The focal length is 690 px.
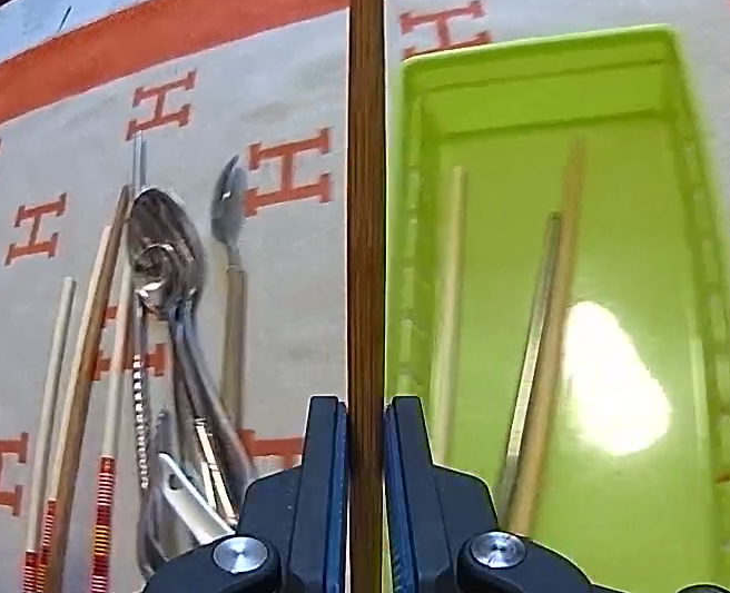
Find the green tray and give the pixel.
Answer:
(719, 292)

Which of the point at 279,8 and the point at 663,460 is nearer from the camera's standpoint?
the point at 663,460

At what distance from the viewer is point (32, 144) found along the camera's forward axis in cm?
42.4

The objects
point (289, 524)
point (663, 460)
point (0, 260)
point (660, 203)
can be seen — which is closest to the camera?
point (289, 524)

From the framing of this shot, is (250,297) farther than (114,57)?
No

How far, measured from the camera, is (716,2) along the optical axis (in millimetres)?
285

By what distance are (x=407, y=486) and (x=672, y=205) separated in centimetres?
20.4

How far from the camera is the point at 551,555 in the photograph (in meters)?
0.081

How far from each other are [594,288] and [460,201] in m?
0.069

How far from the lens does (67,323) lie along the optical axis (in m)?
0.340

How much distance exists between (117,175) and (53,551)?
21.3cm

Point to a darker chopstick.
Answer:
[365, 114]

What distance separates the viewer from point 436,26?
1.110 ft

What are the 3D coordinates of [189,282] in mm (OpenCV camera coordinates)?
(-82, -6, 313)

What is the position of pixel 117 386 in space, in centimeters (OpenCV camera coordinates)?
(-11.8, 4.4, 31.0)

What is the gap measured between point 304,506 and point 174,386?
8.51 inches

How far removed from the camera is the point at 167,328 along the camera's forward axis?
31.0cm

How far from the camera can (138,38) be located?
430 millimetres

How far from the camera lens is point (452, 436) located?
24.7 cm
